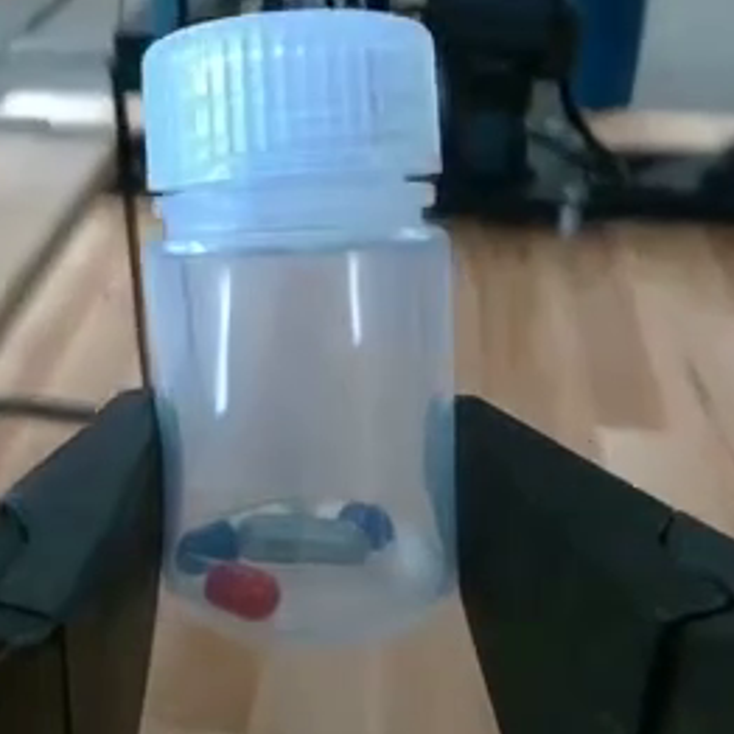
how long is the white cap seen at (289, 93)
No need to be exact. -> about 3 cm
